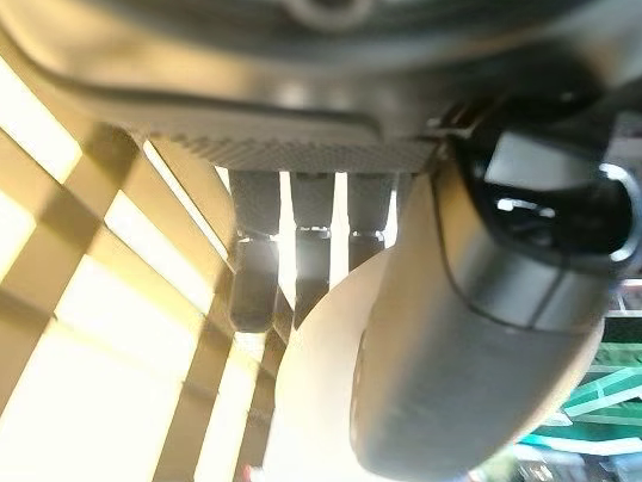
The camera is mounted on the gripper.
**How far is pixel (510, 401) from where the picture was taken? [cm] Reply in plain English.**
6.3 cm or so.

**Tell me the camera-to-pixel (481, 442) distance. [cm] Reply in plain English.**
About 7.3 cm from the camera.

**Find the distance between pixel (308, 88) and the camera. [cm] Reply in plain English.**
Its depth is about 5.2 cm.

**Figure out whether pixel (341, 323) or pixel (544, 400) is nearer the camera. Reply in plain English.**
Pixel (544, 400) is closer to the camera.

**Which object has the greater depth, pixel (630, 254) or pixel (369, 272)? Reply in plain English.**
The more distant is pixel (369, 272).

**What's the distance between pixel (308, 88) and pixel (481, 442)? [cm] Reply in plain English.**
That's roughly 7.7 cm.

